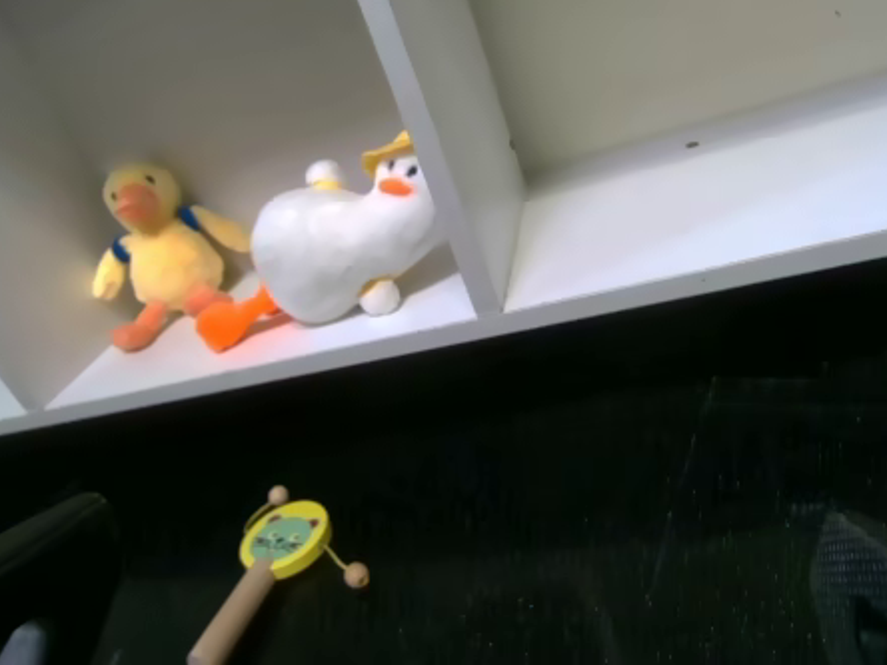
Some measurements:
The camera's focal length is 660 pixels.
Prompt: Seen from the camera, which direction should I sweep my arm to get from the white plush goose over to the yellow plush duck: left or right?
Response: left

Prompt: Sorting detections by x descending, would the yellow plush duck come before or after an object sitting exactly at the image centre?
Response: after

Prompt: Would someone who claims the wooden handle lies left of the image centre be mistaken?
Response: no

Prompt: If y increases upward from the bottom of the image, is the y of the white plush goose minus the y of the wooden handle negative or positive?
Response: positive

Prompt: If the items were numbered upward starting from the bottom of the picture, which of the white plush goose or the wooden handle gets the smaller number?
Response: the wooden handle

